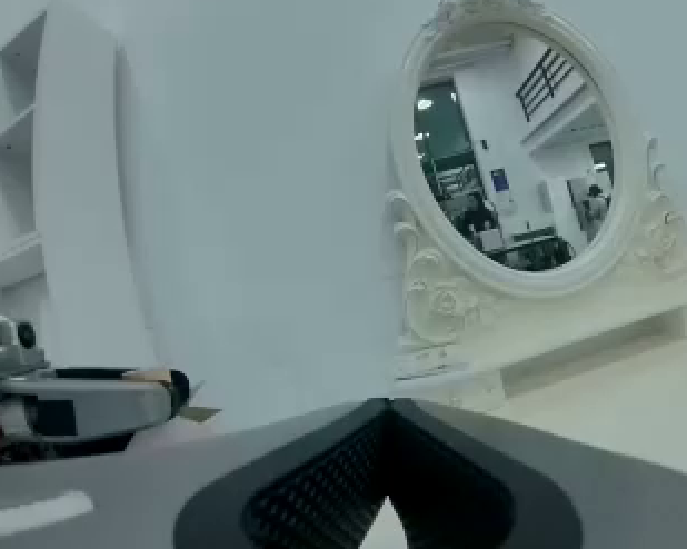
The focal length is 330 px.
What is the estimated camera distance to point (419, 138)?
0.651 metres

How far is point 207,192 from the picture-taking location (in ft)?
2.531

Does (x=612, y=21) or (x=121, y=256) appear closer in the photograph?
(x=612, y=21)

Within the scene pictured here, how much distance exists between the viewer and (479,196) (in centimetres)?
64.3

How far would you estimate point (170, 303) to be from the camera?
821mm

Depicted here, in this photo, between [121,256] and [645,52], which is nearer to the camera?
[645,52]

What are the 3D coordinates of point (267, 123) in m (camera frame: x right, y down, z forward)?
(-0.179, -0.339, 0.722)

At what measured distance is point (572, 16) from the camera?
519 mm

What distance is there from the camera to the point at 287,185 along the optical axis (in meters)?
0.724

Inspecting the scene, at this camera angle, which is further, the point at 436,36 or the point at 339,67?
the point at 339,67

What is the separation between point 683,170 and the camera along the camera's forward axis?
497 mm

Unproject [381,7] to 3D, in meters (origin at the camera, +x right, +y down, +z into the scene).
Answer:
(0.067, -0.603, 0.625)

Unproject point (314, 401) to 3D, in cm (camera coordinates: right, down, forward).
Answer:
(-6.9, 28.6, 75.2)

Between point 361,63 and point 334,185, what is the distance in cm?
28.1

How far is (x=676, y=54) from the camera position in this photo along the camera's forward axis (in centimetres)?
46.6

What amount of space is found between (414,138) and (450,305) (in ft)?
1.116

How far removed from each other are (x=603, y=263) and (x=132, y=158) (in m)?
1.168

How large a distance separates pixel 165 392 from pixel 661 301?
753 mm

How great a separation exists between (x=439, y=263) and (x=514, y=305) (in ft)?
0.582

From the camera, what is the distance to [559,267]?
2.005 ft

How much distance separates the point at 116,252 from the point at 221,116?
0.430 metres
